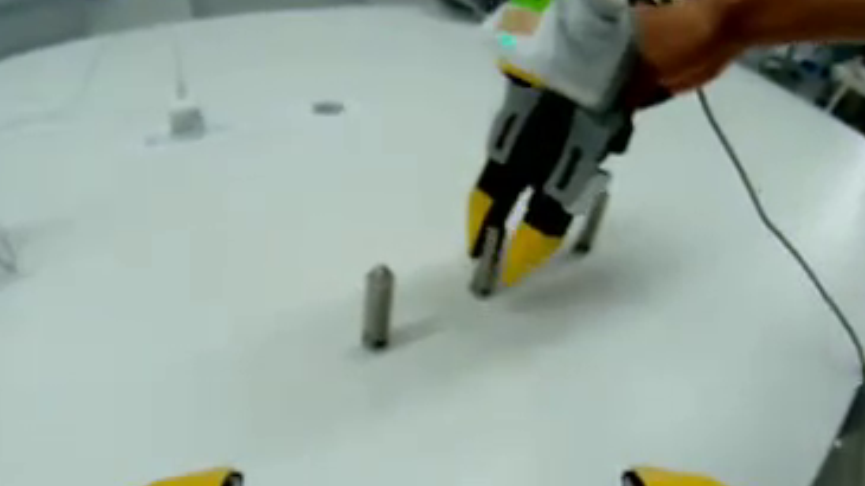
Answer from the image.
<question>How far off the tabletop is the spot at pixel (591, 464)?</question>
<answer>0.0cm</answer>
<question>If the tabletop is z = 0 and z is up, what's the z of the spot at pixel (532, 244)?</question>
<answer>6.1cm</answer>
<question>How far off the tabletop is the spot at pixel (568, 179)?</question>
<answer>10.4cm</answer>
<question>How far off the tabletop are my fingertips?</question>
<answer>12.0cm</answer>
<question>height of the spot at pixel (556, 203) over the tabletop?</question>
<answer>8.8cm</answer>
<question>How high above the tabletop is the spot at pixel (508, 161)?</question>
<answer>9.4cm</answer>
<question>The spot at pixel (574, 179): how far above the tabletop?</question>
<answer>10.6cm</answer>
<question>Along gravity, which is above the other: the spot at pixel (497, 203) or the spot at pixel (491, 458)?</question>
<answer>the spot at pixel (497, 203)</answer>
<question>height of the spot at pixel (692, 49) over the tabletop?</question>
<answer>19.4cm</answer>
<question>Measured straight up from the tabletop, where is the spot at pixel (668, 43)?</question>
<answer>19.4cm</answer>
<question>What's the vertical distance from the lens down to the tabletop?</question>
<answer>23.5cm</answer>
